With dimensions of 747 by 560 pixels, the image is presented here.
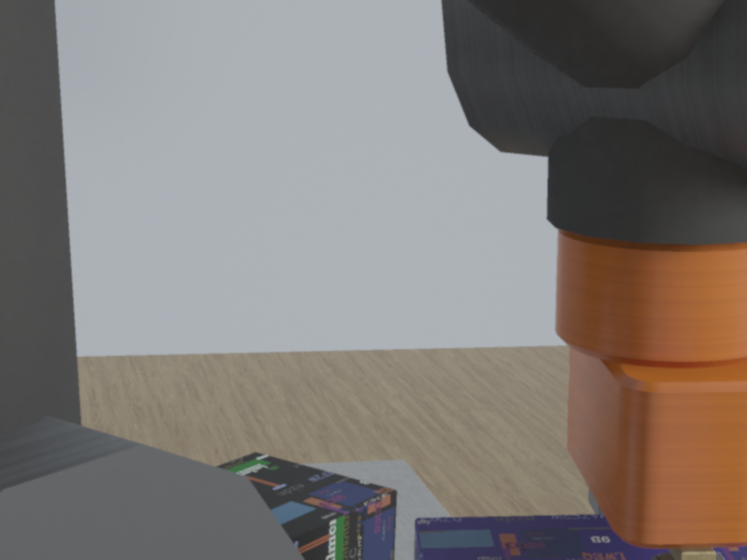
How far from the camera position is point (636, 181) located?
16.37 inches

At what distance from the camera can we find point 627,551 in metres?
0.477

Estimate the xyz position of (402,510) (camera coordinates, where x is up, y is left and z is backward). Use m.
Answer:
(-0.141, -0.018, -0.840)

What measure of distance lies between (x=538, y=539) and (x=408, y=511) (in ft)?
1.172

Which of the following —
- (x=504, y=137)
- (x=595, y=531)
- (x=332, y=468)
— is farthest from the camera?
(x=332, y=468)

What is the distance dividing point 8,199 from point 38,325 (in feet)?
0.064

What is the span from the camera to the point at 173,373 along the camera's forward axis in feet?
15.640

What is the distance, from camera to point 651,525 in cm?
42.2

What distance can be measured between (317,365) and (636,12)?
4618 mm

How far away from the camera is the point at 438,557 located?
0.472 meters

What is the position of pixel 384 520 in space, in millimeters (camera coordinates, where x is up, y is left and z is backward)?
(-121, -5, -694)

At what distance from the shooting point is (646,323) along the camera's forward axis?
427 millimetres

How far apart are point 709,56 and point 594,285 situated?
8.5 cm

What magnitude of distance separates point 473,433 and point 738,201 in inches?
150.84

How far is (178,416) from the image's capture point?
4.267m

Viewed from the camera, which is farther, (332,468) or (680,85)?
(332,468)

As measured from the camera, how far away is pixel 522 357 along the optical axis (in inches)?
203.94

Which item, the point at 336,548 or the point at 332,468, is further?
the point at 332,468

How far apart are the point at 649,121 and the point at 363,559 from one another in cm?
34.2

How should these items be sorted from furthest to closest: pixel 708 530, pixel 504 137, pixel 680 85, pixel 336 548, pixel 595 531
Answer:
1. pixel 336 548
2. pixel 595 531
3. pixel 504 137
4. pixel 708 530
5. pixel 680 85

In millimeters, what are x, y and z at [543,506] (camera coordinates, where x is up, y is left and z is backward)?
(-593, -446, -3599)

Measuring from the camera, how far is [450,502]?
3600 millimetres

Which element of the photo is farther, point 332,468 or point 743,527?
point 332,468
